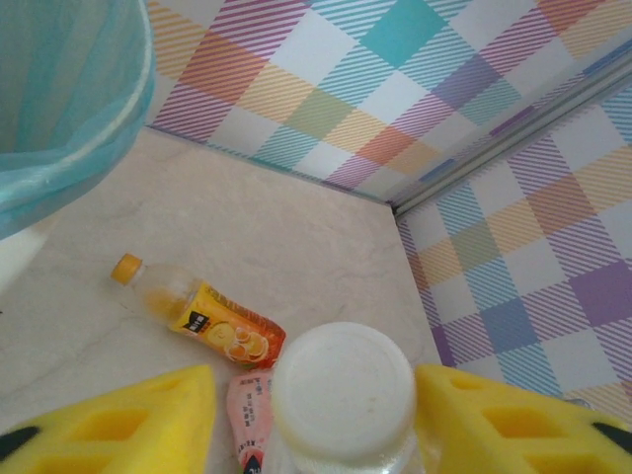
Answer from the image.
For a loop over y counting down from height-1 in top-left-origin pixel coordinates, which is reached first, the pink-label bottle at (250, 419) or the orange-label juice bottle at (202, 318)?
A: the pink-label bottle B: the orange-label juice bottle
A: the pink-label bottle
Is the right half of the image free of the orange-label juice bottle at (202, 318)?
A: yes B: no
A: yes
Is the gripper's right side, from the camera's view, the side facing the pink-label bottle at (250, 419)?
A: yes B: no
B: no
